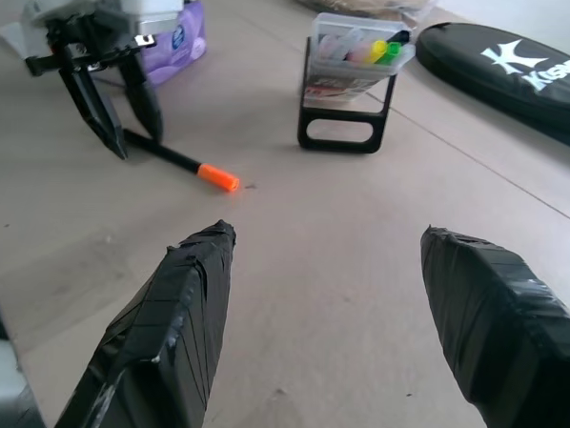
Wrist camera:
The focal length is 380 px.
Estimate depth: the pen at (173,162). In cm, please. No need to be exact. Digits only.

28

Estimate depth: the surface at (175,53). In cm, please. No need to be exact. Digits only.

35

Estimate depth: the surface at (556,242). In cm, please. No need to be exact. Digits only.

27

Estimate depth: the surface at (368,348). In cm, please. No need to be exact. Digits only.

20

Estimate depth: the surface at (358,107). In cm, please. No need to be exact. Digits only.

35

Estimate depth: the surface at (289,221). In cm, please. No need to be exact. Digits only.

25

